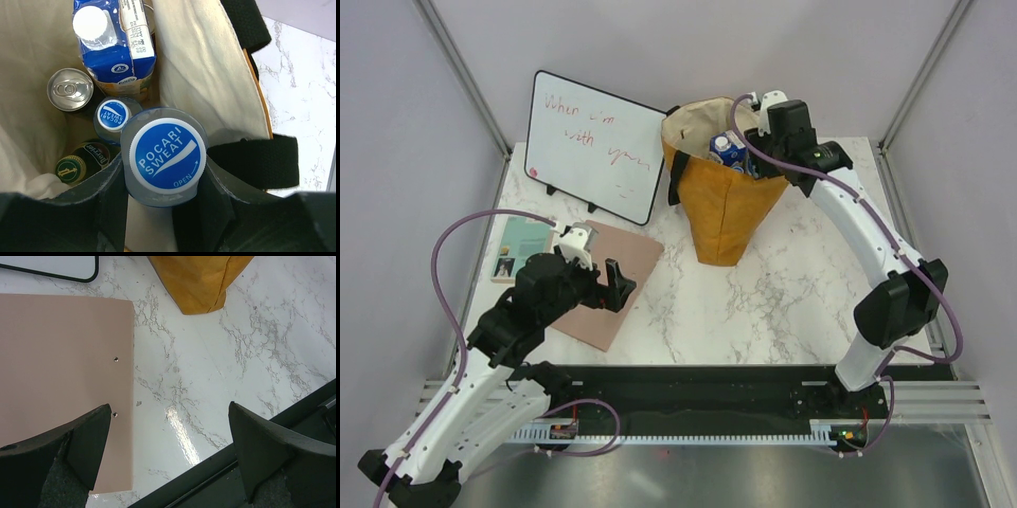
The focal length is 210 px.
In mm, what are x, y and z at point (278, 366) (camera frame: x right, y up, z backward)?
(236, 36, -447)

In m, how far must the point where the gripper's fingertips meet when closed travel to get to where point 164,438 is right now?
0.217

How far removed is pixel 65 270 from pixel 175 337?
21.5 centimetres

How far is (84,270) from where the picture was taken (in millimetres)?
336

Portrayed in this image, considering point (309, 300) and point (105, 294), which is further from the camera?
point (309, 300)

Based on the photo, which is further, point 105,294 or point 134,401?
point 105,294

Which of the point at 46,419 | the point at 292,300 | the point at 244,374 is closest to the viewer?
the point at 46,419

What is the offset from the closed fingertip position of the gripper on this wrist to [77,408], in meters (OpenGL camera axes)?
(-0.138, -0.021, -0.156)

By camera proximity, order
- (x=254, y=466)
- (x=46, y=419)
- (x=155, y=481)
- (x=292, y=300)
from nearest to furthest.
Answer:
(x=254, y=466), (x=46, y=419), (x=155, y=481), (x=292, y=300)

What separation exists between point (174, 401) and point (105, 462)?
0.491ft

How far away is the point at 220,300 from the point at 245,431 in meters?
0.344

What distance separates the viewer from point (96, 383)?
31.8 centimetres

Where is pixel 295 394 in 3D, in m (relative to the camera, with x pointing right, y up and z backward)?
(0.271, -0.025, -0.444)

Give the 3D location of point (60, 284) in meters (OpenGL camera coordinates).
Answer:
(-0.195, 0.174, -0.359)

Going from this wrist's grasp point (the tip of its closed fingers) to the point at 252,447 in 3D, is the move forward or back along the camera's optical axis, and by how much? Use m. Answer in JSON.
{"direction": "back", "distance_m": 0.052}

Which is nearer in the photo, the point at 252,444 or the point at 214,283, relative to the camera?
the point at 252,444

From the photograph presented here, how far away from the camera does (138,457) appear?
13.20 inches

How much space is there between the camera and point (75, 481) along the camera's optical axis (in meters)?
0.101

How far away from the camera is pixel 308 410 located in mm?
447

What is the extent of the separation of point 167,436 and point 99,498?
140 mm

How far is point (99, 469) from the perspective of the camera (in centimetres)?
29.6

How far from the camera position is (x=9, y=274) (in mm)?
340

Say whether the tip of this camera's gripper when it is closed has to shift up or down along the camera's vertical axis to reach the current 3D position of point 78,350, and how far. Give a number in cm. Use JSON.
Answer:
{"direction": "up", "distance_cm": 6.9}

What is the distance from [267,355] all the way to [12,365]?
47.0cm

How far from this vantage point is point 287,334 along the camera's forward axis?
47.4 cm

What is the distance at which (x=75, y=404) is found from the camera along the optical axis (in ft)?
1.003

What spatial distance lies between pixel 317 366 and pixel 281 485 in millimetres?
517
